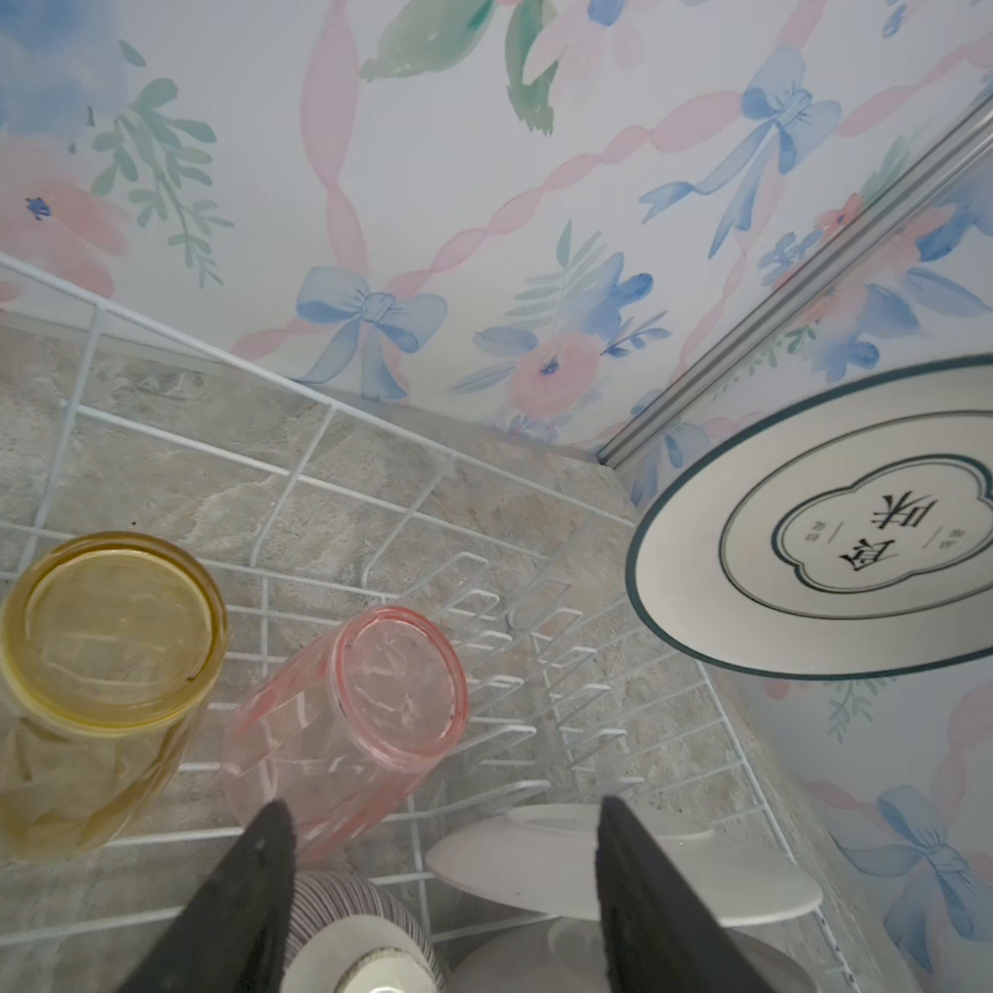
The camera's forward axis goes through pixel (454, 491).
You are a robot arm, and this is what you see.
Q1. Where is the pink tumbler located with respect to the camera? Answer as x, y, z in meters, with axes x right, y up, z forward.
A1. (-0.032, -0.071, 0.203)

